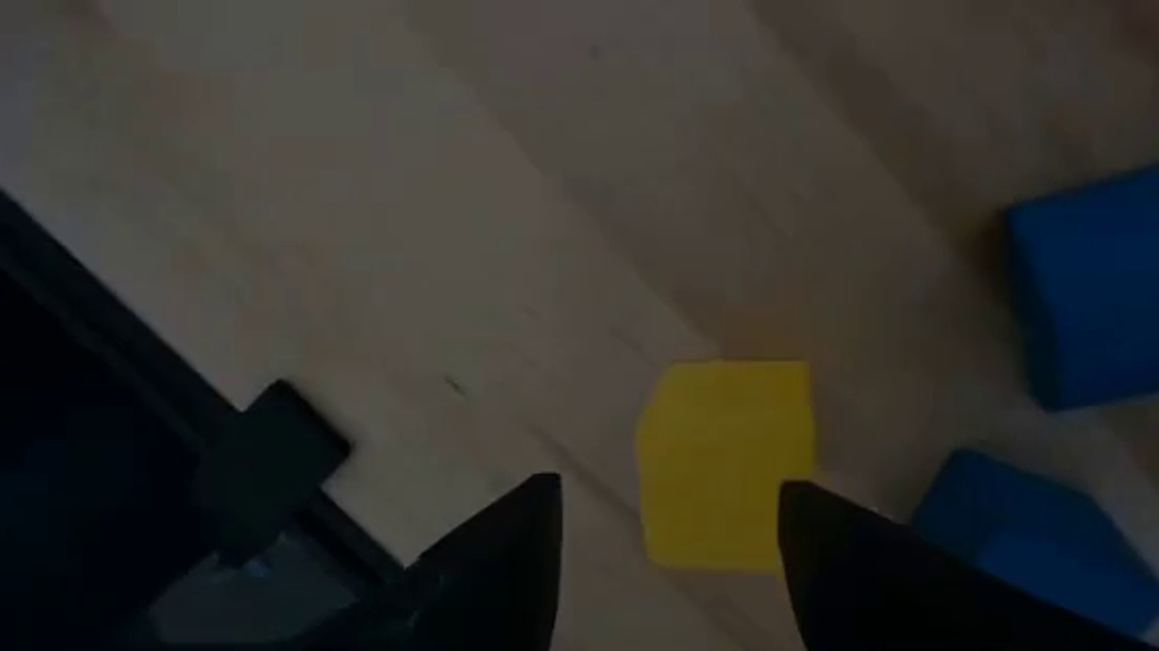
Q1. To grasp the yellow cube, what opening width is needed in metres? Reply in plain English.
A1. 0.031 m, roughly.

